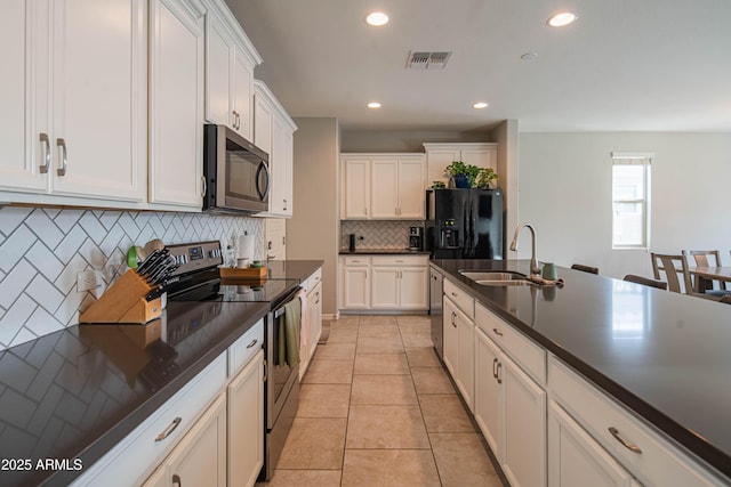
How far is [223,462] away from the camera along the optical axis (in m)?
1.22

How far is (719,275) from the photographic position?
3605 millimetres

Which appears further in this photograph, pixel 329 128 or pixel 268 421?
pixel 329 128

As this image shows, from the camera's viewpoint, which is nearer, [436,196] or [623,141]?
[436,196]

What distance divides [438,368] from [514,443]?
1.67 meters

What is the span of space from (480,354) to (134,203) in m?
1.75

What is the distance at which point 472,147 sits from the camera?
5156mm

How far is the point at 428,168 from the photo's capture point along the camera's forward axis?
520 centimetres

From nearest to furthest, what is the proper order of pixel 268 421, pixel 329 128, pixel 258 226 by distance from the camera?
1. pixel 268 421
2. pixel 258 226
3. pixel 329 128

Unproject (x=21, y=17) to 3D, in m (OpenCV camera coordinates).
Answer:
(-0.80, -0.53, 0.83)

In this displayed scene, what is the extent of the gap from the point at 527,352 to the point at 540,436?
27cm

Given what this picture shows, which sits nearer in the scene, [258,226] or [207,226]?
[207,226]

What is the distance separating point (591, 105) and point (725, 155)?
3140 millimetres

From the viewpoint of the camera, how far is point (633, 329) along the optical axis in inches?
46.9

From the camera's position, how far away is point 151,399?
76 cm

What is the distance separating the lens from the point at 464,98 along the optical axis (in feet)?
13.4

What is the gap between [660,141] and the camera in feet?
18.4

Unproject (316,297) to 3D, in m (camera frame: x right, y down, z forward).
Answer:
(-0.44, 0.49, 3.24)

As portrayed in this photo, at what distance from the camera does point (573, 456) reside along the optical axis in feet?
3.34

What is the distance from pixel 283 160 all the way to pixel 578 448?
2993 millimetres

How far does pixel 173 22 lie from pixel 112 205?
0.83 meters

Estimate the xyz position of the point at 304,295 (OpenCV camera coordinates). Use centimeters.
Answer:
(-40, 34, 235)

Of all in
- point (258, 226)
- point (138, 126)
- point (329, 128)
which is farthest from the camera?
point (329, 128)
